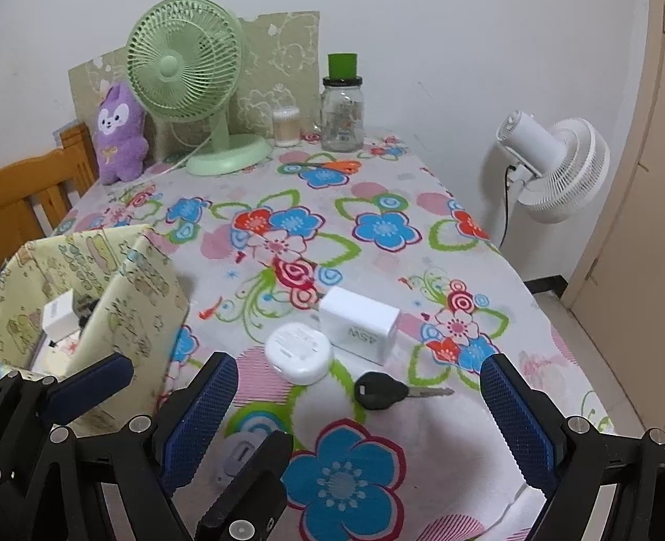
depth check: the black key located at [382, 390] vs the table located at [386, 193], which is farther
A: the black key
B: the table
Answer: B
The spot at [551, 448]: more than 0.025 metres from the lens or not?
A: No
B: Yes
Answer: B
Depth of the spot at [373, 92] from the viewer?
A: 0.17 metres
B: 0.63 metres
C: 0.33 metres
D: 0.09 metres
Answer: B
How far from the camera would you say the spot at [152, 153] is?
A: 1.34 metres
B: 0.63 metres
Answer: B
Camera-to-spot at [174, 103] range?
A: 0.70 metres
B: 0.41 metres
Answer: B
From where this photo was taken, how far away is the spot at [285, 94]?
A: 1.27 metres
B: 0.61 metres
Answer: B
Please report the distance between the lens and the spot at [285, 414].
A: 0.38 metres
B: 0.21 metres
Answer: B
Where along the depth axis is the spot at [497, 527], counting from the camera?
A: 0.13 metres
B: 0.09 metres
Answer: A
